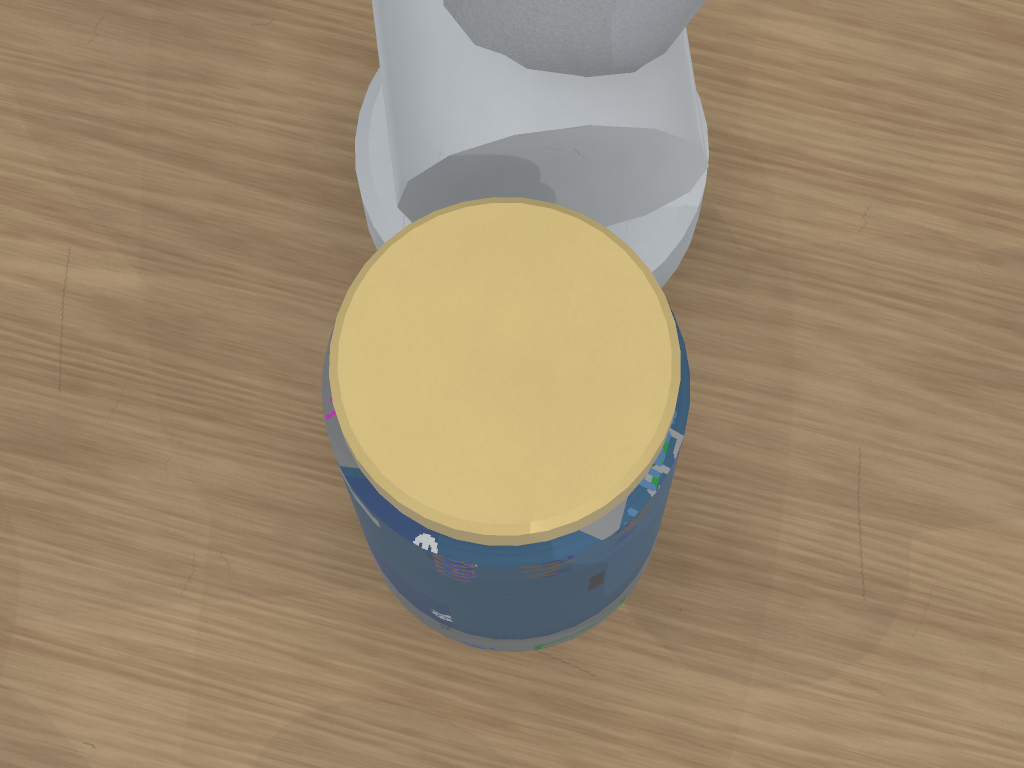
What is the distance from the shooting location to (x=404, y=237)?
0.479 m

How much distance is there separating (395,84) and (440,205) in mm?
31

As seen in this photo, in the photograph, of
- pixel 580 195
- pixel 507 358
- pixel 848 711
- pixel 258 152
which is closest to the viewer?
pixel 507 358

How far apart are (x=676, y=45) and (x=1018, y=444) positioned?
0.572 ft

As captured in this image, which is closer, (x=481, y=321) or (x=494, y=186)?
(x=481, y=321)

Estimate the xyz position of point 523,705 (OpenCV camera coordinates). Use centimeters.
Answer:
(0.3, 8.7, 60.3)

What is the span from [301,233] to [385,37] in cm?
12.3

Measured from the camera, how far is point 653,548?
23.76 inches

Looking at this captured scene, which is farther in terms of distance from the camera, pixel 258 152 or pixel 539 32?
pixel 258 152

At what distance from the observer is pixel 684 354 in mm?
491

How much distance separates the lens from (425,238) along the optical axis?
1.570 feet

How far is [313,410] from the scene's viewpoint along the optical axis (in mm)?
625

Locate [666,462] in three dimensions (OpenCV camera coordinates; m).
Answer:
(0.034, 0.017, 0.484)

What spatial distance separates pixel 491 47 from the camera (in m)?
0.498

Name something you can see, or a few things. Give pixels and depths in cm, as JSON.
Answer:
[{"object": "jar", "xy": [507, 418], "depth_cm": 46.8}]

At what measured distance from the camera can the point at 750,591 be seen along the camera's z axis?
61.0cm

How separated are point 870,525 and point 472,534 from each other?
184mm

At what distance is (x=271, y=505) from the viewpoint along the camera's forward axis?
0.618 metres
